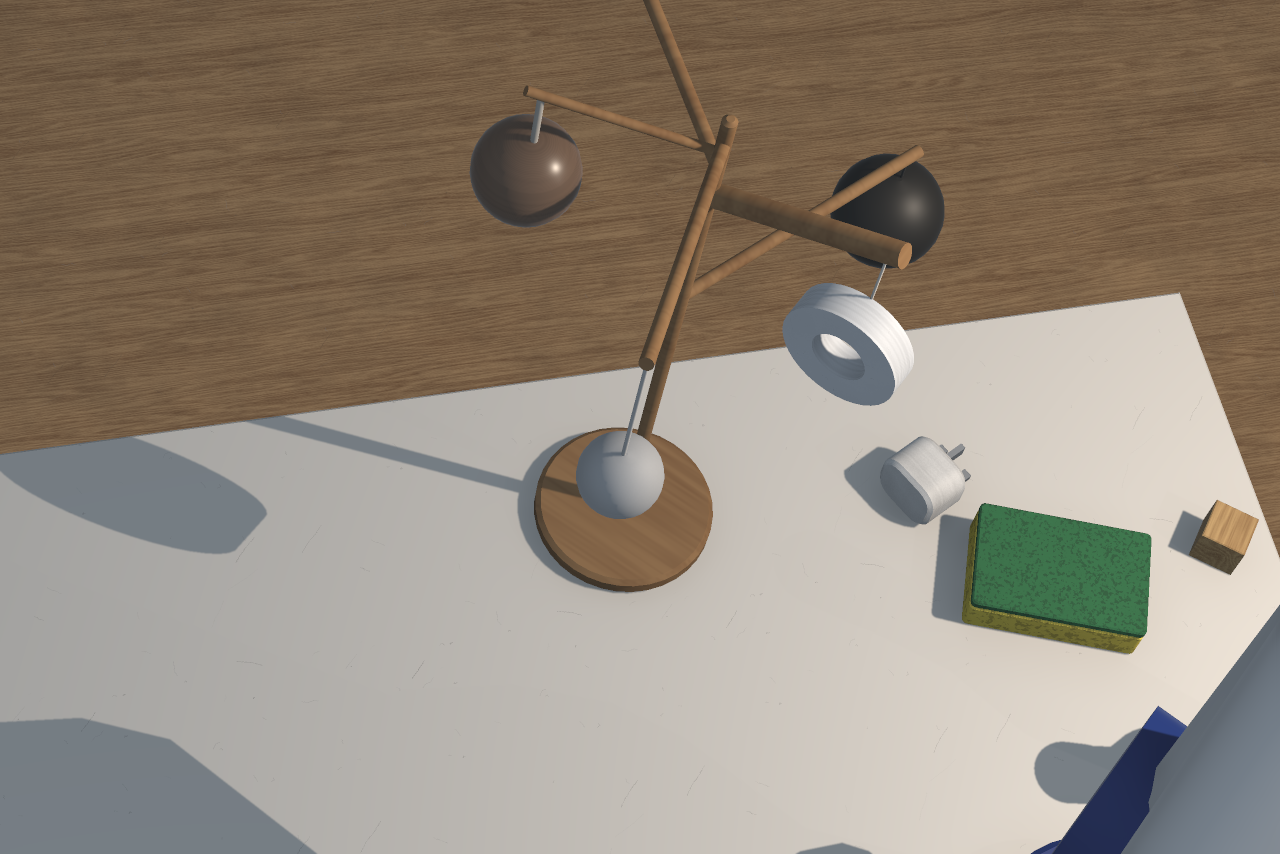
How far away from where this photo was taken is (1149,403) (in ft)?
5.928

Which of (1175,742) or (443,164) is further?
(443,164)

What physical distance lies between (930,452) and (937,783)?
210 mm

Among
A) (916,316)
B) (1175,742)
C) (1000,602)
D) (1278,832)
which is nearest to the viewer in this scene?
(1278,832)

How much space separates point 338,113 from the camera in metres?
2.916

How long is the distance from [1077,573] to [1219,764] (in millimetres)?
544

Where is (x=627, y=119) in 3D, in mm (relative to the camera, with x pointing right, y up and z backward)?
(-6, 151, -1348)

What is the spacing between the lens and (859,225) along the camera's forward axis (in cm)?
157.7

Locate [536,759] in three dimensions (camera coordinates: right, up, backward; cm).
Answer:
(-6.1, -19.7, -162.7)

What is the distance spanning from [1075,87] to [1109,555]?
144.2 cm

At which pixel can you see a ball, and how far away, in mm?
(895,206), 1569 mm

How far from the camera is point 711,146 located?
1370mm

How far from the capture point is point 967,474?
5.736 ft

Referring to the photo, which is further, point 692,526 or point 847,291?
point 692,526

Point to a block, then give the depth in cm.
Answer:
[1223, 537], 173.0 cm

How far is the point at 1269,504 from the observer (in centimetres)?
283.1

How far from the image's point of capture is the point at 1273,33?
314.1 centimetres

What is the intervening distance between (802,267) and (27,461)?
4.427 ft

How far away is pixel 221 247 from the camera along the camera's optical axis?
2.815 metres
